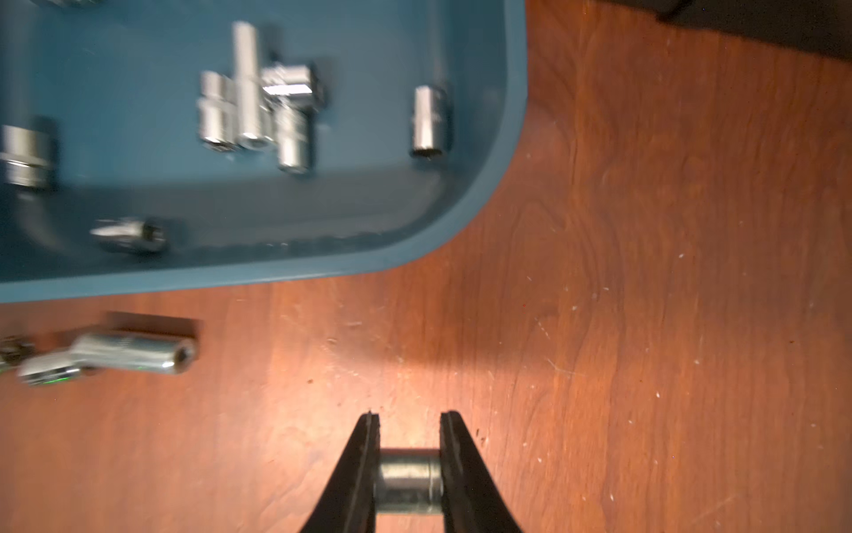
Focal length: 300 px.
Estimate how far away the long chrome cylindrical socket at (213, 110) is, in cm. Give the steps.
Real size ≈ 1.6 cm
Endpoints: (199, 111), (236, 110)
Size in the image = √((236 - 199)² + (111 - 110)²) = 37 px
Depth = focal length × real size / size in the image = 300 × 1.6 / 37 = 13.0 cm
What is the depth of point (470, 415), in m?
0.15
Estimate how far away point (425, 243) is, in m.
0.09
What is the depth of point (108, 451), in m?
0.15
